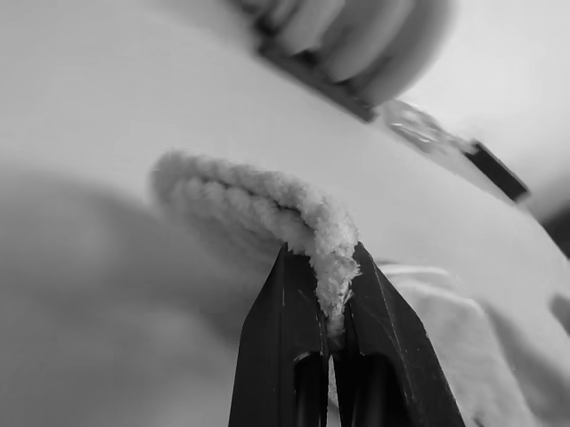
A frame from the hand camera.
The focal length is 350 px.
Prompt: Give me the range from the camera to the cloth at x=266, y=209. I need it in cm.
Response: Depth: 7.7 centimetres.

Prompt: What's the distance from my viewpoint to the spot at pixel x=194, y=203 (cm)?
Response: Roughly 8.6 centimetres.

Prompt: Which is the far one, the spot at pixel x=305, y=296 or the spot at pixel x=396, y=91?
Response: The farther one is the spot at pixel x=396, y=91.

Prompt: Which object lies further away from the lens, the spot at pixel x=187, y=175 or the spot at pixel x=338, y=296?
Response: It would be the spot at pixel x=187, y=175.

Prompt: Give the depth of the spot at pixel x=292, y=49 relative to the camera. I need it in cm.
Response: Maybe 45.2 centimetres.

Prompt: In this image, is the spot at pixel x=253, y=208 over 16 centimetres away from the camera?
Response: no

